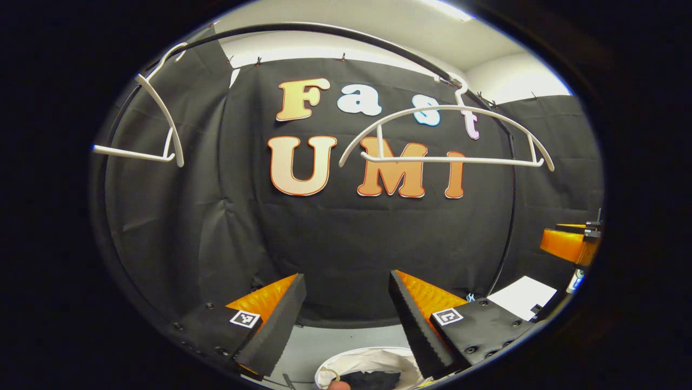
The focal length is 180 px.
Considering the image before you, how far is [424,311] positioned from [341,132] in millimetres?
831

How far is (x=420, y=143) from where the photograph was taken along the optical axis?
821 millimetres

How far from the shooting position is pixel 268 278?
83.5cm

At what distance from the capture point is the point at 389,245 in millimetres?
857

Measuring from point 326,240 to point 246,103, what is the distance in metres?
0.969

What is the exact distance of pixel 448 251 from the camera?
869 millimetres

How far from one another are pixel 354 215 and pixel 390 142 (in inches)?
17.51

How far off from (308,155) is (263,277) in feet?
2.688

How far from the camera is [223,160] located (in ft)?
2.334

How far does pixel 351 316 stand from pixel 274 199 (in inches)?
38.17

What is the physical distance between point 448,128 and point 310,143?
0.803 m

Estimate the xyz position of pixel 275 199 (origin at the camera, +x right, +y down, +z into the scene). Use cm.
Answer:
(-34.0, 1.3, 79.8)

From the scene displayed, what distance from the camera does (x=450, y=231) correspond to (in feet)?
2.814

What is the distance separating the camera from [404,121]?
0.807 m

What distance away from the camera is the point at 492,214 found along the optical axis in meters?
0.840

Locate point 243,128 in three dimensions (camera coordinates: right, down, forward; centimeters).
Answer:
(-55.2, -41.9, 74.6)

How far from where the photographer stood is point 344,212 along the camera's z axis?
819 millimetres

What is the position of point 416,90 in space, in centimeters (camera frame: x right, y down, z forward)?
(43.5, -74.1, 81.3)
